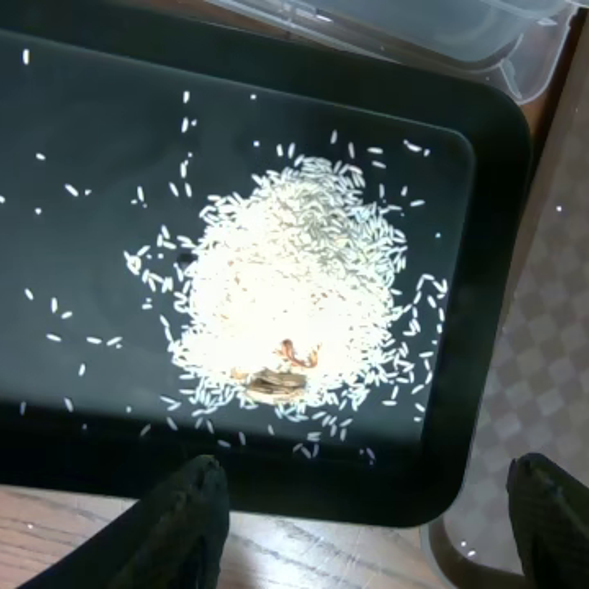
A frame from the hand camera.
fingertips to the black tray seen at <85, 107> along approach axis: 16 centimetres
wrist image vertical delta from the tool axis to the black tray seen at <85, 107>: 5 centimetres up
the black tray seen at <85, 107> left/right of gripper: left
